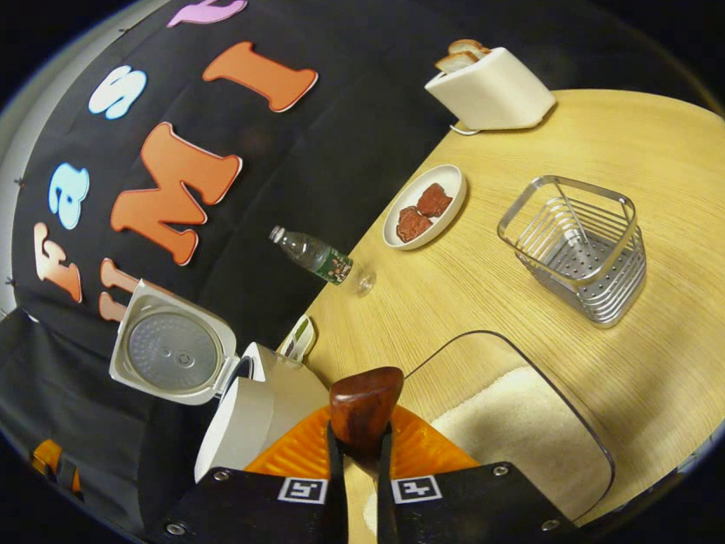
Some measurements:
> what's the real distance the chopstick holder seen at (577, 247) to the wooden spoon seen at (365, 408)
0.254 m
> what's the real distance the spot at (379, 451) to the spot at (392, 169)
0.707 m
> what's the real distance the spot at (475, 241) to the spot at (415, 119)
0.490 m
> what's the real distance the spot at (466, 99) to the spot at (439, 407)
0.529 m
